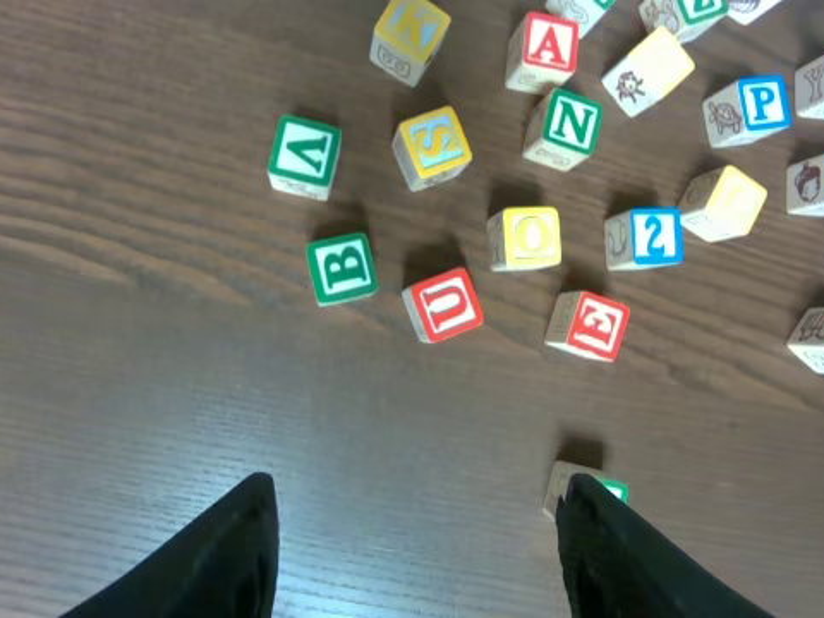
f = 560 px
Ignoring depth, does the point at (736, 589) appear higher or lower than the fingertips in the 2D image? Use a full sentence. In the 2D image, the point at (736, 589) appears lower than the fingertips.
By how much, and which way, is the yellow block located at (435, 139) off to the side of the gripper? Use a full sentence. The arm's lateral step to align the jaws with the yellow block located at (435, 139) is 10 millimetres right.
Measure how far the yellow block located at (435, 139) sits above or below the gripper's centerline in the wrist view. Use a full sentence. The vertical component of the yellow block located at (435, 139)'s offset from the gripper axis, in the wrist image, is 26 millimetres up.
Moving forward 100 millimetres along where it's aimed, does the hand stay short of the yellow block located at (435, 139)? Yes.
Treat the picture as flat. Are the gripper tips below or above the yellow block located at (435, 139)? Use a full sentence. In the picture, the gripper tips are below the yellow block located at (435, 139).
